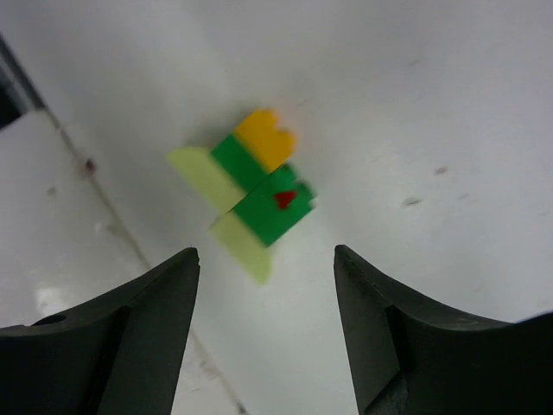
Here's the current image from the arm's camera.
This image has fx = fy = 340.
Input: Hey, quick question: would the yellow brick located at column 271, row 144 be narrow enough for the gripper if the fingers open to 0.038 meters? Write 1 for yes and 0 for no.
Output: 1
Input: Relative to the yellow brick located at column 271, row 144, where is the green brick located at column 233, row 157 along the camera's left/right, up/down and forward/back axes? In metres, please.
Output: left: 0.021 meters / down: 0.007 meters / forward: 0.001 meters
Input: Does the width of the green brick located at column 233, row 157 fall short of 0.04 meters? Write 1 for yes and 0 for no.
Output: 1
